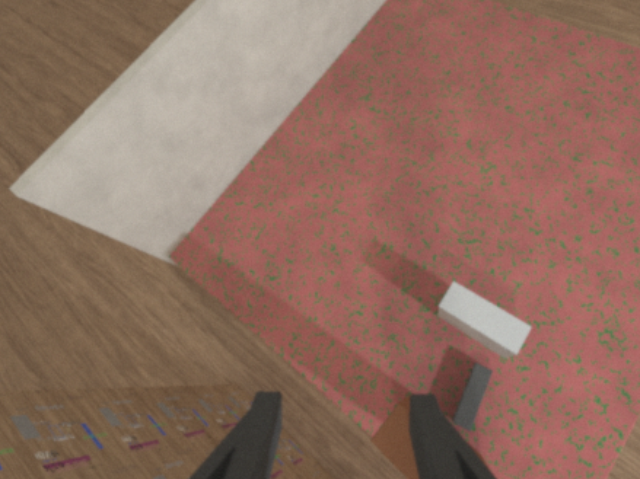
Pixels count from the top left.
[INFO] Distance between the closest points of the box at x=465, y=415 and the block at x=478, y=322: 2.6 cm
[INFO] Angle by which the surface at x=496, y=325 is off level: 0 deg
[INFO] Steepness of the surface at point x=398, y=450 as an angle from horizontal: 0 deg
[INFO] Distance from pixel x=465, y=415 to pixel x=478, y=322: 13.0 cm
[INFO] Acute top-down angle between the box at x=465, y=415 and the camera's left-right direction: 61 deg
